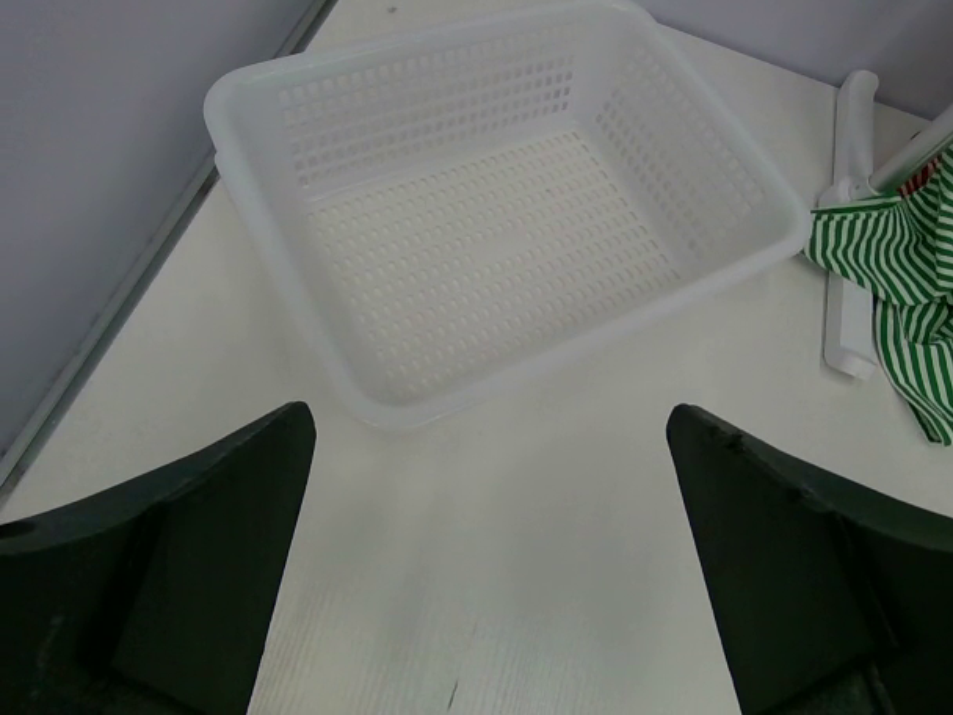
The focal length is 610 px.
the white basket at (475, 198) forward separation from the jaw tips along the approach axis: 335 mm.
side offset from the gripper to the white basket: Left by 24 mm.
